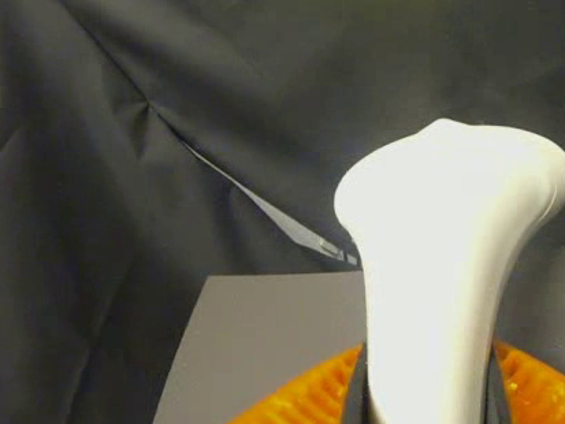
1. For this image, determine the depth of the spot at pixel (420, 69). Say it as you would aloud.
Sixty-one centimetres
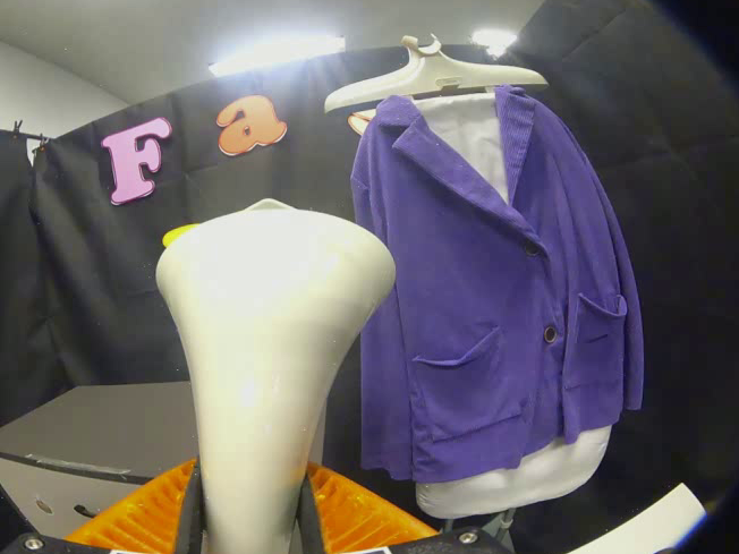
2. For this image, determine the depth of the grey cabinet seen at (84, 442). Say it as you would aloud.
Thirty centimetres
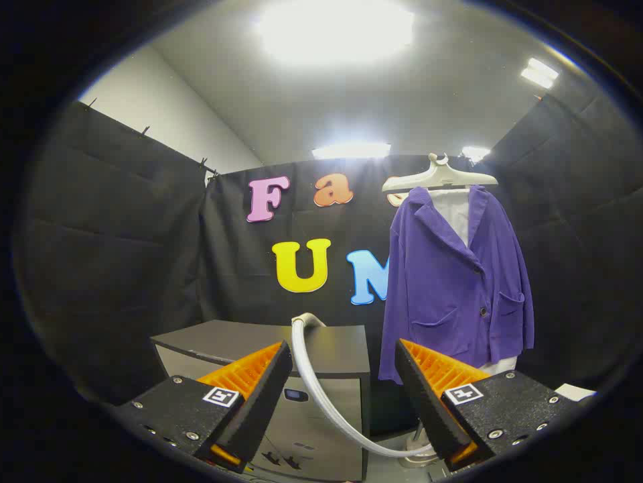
3. For this image, determine the depth of the spot at pixel (238, 151). Say it as you would aloud.
Two hundred fifty centimetres
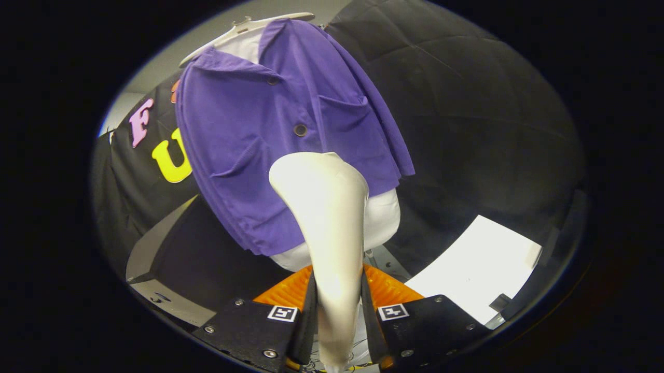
4. For this image, determine the depth of the white garment seen at (383, 217). Say it as you would aloud.
Thirty-three centimetres
